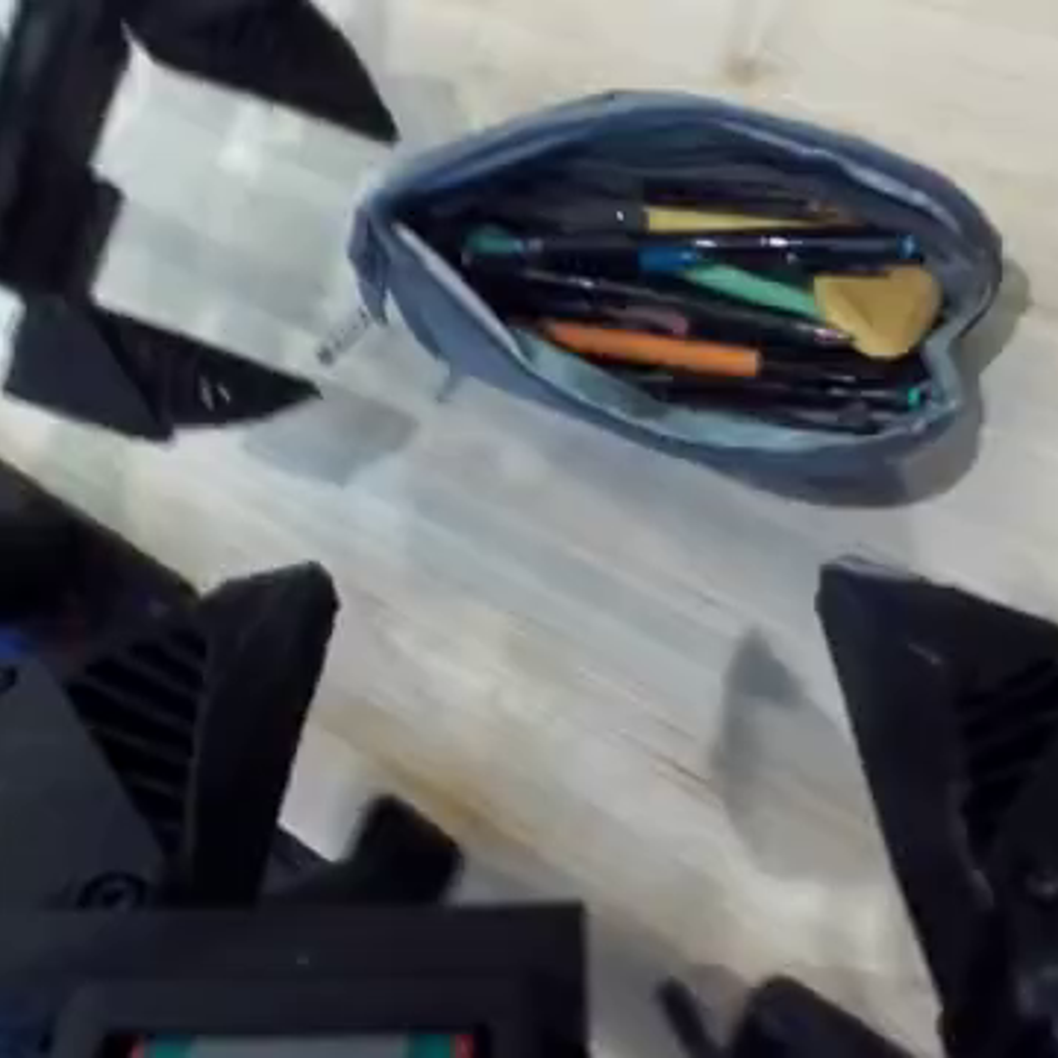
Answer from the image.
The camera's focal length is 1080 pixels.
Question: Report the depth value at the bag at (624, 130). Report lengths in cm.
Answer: about 33.4 cm

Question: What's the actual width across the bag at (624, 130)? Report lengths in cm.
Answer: about 10.2 cm

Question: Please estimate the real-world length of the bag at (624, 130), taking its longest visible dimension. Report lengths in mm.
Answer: about 192 mm

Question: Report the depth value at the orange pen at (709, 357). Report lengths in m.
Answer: about 0.370 m

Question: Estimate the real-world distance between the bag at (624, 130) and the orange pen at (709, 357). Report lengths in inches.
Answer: about 3.2 in

